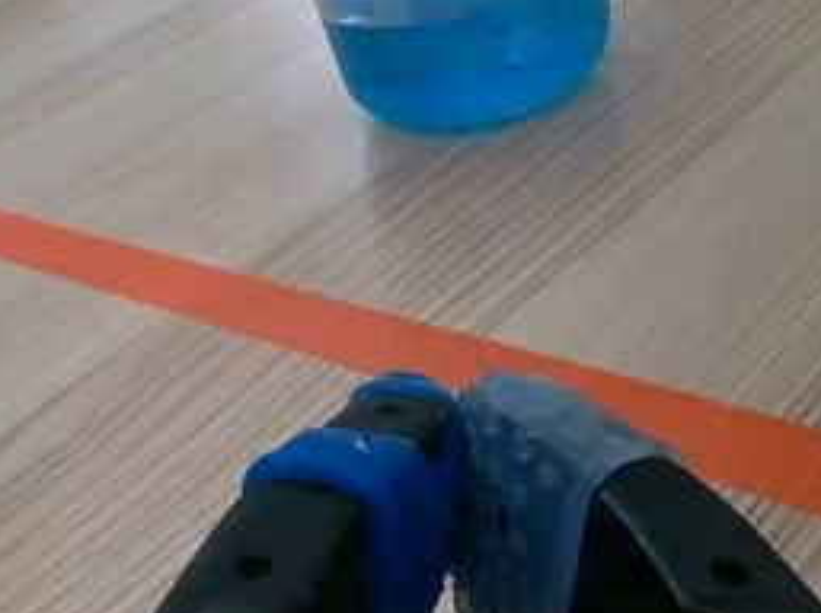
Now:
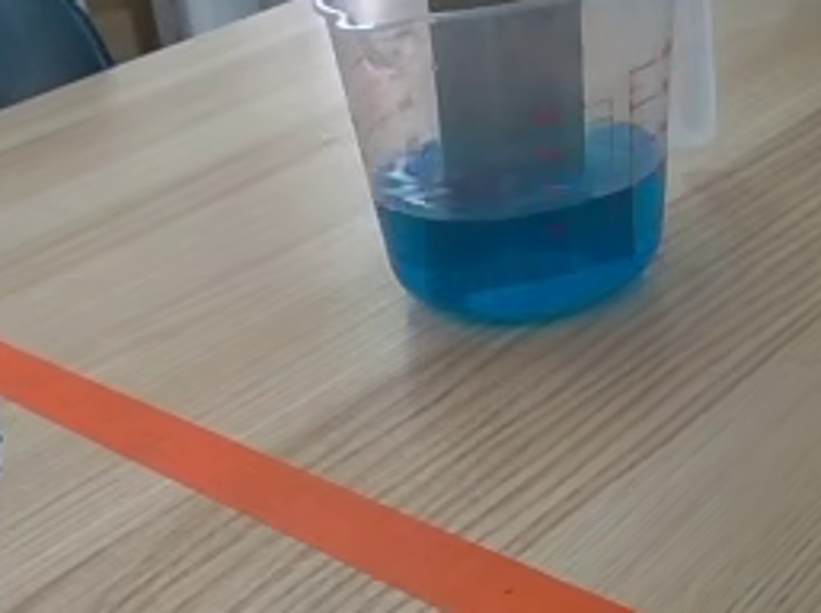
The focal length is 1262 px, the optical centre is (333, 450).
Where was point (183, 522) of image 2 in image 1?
[161, 341]
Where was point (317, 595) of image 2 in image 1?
[296, 389]
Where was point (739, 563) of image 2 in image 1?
[698, 317]
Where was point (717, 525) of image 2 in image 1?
[675, 286]
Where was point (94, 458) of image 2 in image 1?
[70, 295]
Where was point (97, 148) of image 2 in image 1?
[45, 14]
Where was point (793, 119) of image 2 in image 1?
out of view
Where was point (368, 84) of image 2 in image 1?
out of view
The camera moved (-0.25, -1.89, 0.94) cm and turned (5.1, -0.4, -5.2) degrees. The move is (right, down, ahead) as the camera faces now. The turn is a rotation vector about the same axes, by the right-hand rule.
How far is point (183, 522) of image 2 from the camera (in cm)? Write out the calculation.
Same point in image 1: (161, 341)
Lens distortion: small
With the camera's turn undone = (161, 341) rotated by (-5.1, 0.4, 5.2) degrees = (176, 439)
Disparity in y = 439 - 522 = -83 px
Pixels from centre = 439 - 450 = -11 px
Depth = (focal length * move down - pixels from centre * move ahead) / disparity = (1262 * (-1.89) - (-11) * 0.94) / (-83) = (-2385.18 - (-10.34)) / (-83) = -2374.84 / (-83) = 28.6 cm
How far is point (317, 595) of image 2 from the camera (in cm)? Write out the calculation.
Same point in image 1: (296, 389)
Lens distortion: small
With the camera's turn undone = (296, 389) rotated by (-5.1, 0.4, 5.2) degrees = (305, 499)
Disparity in y = 499 - 595 = -96 px
Pixels from centre = 499 - 450 = 49 px
Depth = (focal length * move down - pixels from centre * move ahead) / disparity = (1262 * (-1.89) - 49 * 0.94) / (-96) = (-2385.18 - 46.06) / (-96) = -2431.24 / (-96) = 25.3 cm
